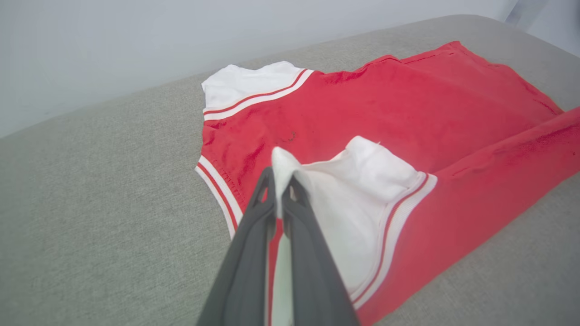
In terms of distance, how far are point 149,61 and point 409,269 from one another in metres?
0.60

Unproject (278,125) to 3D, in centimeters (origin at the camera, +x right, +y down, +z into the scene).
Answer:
(-1.2, -3.6, 26.2)

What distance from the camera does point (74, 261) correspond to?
0.18 m

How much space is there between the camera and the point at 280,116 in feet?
0.89

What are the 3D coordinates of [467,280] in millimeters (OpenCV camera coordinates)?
(146, 103, 174)

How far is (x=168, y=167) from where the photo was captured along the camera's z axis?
0.773ft

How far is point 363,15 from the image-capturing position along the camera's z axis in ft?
1.96

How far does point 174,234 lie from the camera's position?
0.19 m

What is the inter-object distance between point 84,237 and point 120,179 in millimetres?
63

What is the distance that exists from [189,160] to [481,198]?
299 millimetres

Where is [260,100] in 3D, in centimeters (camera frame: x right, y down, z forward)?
(-3.6, -7.0, 28.4)

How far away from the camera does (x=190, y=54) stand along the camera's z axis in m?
0.51

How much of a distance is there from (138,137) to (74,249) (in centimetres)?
13.4

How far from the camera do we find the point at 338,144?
24.8 cm

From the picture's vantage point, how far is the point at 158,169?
0.23 metres

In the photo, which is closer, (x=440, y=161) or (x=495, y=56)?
(x=440, y=161)

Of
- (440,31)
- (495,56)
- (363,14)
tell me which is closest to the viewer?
(495,56)

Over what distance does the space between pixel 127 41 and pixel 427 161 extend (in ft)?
1.90

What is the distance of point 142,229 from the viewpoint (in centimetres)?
19.6

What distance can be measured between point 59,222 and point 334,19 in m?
0.66

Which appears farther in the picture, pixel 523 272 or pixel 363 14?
pixel 363 14

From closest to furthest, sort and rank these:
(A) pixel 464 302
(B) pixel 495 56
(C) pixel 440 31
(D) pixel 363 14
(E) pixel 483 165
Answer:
1. (A) pixel 464 302
2. (E) pixel 483 165
3. (B) pixel 495 56
4. (C) pixel 440 31
5. (D) pixel 363 14
